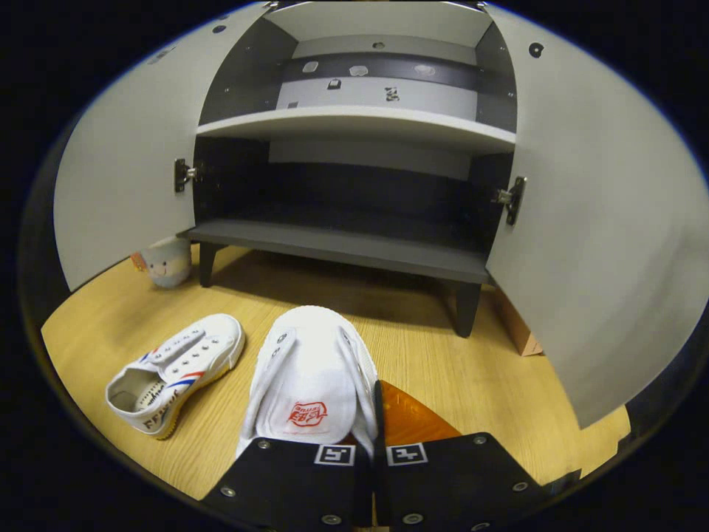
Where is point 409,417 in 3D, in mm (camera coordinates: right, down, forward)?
(25, 82, 89)

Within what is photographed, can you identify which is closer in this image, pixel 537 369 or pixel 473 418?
pixel 473 418

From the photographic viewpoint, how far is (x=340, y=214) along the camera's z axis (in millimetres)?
398

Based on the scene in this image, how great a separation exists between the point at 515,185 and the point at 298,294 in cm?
32.9

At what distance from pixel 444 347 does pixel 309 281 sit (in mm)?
237

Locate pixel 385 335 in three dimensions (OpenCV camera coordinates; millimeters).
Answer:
(39, 101, 290)

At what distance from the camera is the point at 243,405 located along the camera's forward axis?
0.16m

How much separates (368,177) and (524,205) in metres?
0.31

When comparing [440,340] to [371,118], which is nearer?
[371,118]

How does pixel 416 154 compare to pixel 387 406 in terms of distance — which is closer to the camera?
pixel 387 406

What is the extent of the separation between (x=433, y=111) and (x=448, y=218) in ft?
0.96

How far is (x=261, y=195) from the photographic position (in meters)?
0.47

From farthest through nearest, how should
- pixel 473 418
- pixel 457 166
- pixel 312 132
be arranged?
1. pixel 457 166
2. pixel 312 132
3. pixel 473 418

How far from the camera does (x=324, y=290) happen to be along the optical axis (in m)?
0.36

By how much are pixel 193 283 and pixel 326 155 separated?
36.7 centimetres

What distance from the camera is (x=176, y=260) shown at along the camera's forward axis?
293mm

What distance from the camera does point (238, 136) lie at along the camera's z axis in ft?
1.00

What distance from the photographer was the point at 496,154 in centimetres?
26.1

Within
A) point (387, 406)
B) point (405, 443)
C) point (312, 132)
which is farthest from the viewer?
point (312, 132)

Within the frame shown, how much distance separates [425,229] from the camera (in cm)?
37.0

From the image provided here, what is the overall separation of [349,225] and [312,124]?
175 mm

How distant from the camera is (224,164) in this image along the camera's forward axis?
336mm

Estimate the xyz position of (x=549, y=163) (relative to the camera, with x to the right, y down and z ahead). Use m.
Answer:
(0.181, -0.112, 0.144)
